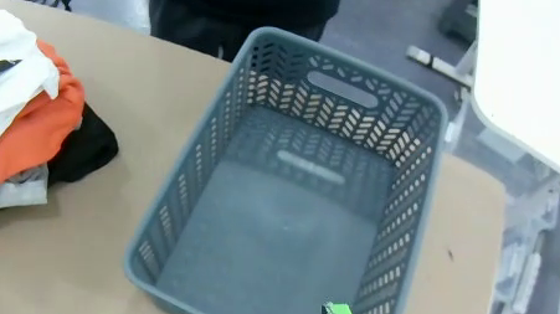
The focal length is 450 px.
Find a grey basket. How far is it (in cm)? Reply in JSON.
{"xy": [289, 209], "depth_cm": 50.2}
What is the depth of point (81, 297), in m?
0.46
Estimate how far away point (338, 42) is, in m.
1.80
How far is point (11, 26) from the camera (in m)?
0.44
